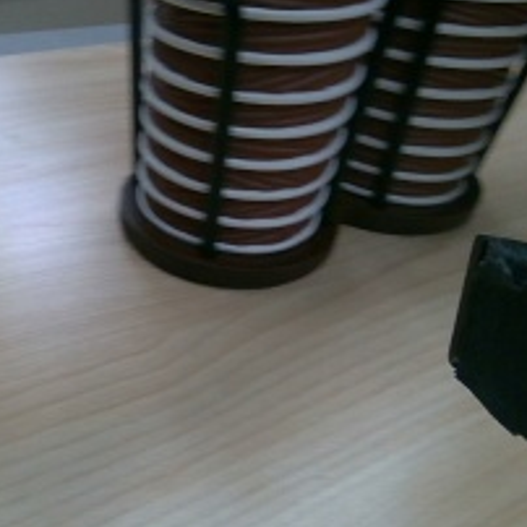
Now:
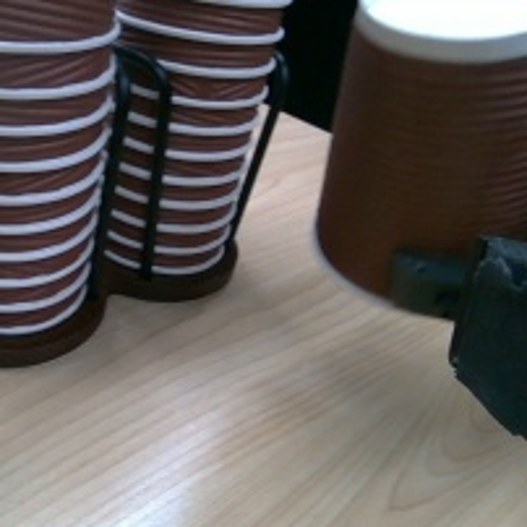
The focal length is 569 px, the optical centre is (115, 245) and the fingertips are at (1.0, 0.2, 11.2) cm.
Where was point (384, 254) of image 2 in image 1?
out of view
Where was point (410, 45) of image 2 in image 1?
out of view
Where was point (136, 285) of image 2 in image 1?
[368, 215]
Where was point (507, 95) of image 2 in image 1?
out of view
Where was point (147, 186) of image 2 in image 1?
[397, 101]
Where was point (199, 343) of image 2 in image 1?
[447, 279]
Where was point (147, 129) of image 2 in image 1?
[410, 32]
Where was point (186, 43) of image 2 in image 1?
out of view
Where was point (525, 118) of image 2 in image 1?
out of view
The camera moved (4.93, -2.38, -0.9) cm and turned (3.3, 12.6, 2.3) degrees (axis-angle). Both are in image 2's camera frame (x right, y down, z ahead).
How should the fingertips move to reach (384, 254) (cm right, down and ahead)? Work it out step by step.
Match in image 1: out of view, so can't triangulate
Estimated depth ≈ 20.5 cm
Right of the camera = (x − centre x) × depth ÷ focal length = (384 − 115) × 20.5 ÷ 569 = 9.7 cm
Down from the camera = (y − centre y) × depth ÷ focal length = (254 − 245) × 20.5 ÷ 569 = 0.3 cm
From the fingertips = (right, down, depth) − fingertips = (9.7, 0.3, 20.5) − (1.0, 0.2, 11.2) = (8.7, 0.1, 9.3) cm
Would the fingertips close on that exact spot? no
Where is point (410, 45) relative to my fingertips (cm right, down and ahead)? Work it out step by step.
Match in image 1: out of view, so can't triangulate
Estimated depth ≈ 17.1 cm
Right of the camera ≈ 9.0 cm
Down from the camera ≈ -6.1 cm
From the fingertips = (right, down, depth) − fingertips = (9.0, -6.1, 17.1) − (1.0, 0.2, 11.2) = (8.0, -6.3, 5.9) cm
Would the fingertips close on that exact spot? no
